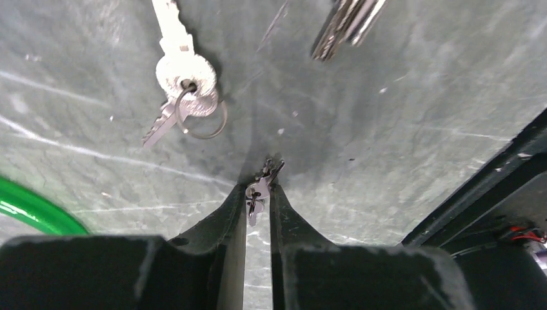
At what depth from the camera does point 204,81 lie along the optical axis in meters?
0.098

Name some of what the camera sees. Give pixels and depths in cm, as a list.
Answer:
- stone table (400, 103): 11.5 cm

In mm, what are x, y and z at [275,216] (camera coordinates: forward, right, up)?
(98, 1, -21)

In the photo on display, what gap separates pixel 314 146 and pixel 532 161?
12.4cm

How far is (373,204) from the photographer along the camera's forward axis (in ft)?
0.573

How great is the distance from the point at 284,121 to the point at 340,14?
0.150ft

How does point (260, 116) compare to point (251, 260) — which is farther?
point (251, 260)

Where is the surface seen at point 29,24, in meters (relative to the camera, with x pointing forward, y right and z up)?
(0.081, -0.072, 0.039)

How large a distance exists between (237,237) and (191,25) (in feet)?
0.233

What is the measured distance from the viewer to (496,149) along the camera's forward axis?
0.471 ft

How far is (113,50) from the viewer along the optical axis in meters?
0.089

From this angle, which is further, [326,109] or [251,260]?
[251,260]

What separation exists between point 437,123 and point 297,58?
0.246 ft

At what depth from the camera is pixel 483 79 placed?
0.109 metres

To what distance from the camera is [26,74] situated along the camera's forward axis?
9.3cm

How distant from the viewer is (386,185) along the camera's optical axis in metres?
0.160

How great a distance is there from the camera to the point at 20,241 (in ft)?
0.114

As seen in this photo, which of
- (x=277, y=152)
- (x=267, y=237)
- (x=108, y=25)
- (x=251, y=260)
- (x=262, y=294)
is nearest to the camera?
(x=108, y=25)
